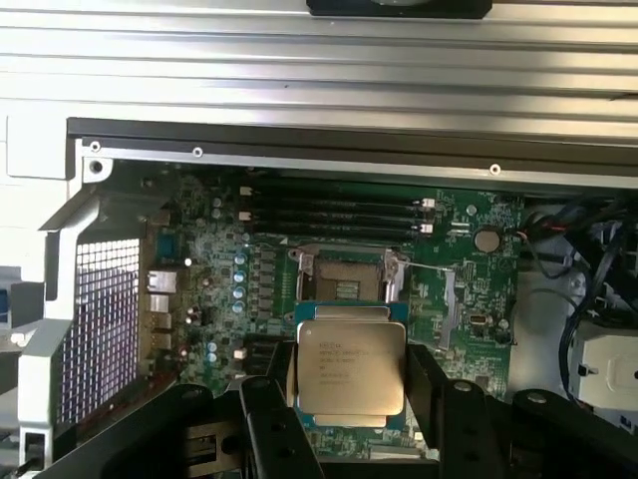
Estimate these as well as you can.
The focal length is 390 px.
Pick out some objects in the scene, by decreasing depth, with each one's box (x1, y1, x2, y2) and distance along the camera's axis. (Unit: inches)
1. green motherboard: [158, 169, 523, 457], 13.3 in
2. black cable bundle: [513, 194, 638, 402], 12.9 in

